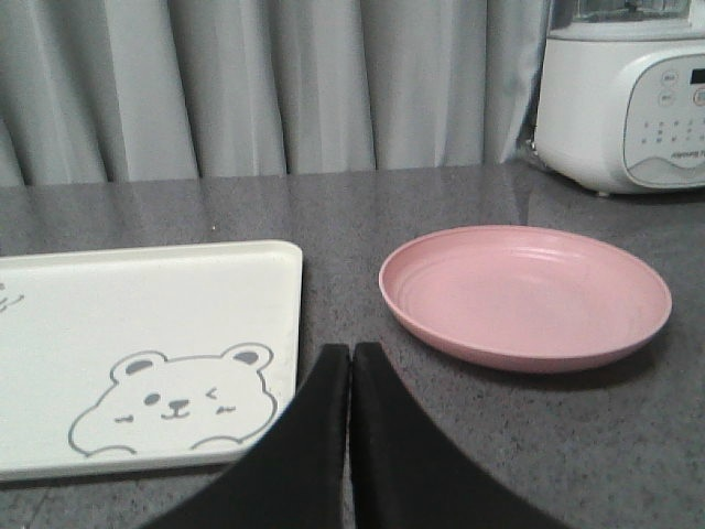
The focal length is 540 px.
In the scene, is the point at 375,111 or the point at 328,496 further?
the point at 375,111

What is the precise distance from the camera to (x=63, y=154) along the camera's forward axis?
30.53 inches

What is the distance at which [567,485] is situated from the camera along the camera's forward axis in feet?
0.860

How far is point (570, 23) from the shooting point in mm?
672

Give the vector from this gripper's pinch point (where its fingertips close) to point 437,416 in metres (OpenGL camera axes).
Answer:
(0.048, -0.066, -0.188)

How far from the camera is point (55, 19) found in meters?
0.700

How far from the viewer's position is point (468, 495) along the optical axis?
6.5cm

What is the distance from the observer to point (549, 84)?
666mm

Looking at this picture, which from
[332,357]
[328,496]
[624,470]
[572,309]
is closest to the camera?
[328,496]

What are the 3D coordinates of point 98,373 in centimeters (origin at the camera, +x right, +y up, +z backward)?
(-16.4, -8.2, -35.6)

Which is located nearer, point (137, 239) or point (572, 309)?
point (572, 309)

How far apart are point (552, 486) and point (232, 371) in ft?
0.640

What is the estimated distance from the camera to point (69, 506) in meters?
0.264

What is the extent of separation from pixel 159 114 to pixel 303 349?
50.3 cm

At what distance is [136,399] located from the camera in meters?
0.330

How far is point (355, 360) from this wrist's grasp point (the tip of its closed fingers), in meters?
0.016

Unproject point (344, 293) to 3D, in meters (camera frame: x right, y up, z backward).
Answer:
(-0.006, -0.039, -0.447)

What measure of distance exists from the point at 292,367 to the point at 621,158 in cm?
42.9

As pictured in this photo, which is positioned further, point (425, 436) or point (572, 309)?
point (572, 309)

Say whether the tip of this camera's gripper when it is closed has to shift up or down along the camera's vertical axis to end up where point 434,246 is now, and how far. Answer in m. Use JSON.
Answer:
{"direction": "up", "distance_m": 0.030}

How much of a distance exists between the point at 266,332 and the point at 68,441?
137 millimetres

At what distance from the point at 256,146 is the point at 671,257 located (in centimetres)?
52.8

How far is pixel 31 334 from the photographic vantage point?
40.4 cm

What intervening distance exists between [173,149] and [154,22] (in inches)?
6.45

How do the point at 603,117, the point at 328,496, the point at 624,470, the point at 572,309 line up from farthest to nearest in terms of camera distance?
the point at 603,117 > the point at 572,309 > the point at 624,470 > the point at 328,496

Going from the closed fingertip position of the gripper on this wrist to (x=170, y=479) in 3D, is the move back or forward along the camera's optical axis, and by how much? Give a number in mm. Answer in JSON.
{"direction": "forward", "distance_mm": 156}

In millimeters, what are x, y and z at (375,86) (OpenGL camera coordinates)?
(32, 220, -753)
